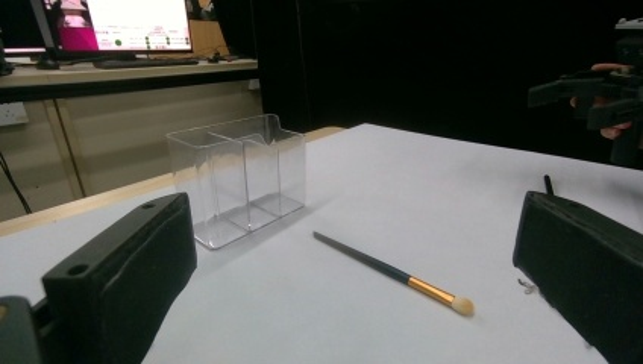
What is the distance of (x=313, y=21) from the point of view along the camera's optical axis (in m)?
1.50

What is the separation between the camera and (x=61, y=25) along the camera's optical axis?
1.38 m

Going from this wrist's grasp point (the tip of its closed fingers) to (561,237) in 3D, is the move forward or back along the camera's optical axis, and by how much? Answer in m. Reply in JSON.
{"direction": "back", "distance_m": 0.041}

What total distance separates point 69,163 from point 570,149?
68.85 inches

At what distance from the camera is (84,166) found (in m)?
1.32

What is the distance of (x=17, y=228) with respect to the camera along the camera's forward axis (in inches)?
14.97

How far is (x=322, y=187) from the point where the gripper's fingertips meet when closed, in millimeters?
326

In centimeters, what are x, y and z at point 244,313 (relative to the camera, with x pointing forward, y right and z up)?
(23.6, -5.5, -9.4)

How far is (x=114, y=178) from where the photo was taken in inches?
56.36

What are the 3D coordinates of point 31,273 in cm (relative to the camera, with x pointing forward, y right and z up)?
(27.2, -24.2, -7.6)

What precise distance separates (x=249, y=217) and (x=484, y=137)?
1.04m

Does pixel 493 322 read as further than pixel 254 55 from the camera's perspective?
No

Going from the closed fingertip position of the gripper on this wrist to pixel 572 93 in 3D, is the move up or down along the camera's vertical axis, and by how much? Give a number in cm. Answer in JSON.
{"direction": "up", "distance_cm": 11.4}

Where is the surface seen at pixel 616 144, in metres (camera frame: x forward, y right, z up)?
(0.378, 0.341, 0.043)

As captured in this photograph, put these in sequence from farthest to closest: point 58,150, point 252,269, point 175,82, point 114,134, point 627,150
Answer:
point 114,134
point 58,150
point 175,82
point 627,150
point 252,269

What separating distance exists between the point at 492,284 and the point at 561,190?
0.827 ft

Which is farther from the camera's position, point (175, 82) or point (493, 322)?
point (175, 82)

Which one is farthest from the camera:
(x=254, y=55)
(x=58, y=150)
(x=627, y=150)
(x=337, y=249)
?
(x=254, y=55)

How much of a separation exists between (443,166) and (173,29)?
1.71 meters

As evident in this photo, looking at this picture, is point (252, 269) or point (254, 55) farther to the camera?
point (254, 55)

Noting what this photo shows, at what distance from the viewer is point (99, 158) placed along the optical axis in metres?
1.36

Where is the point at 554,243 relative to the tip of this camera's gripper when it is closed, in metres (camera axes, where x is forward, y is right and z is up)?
(-0.040, 0.043, -0.006)

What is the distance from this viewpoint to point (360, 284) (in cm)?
26.6

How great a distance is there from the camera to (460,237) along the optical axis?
0.33 m

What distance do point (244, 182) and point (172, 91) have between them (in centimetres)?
145.1

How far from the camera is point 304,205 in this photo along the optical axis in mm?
386
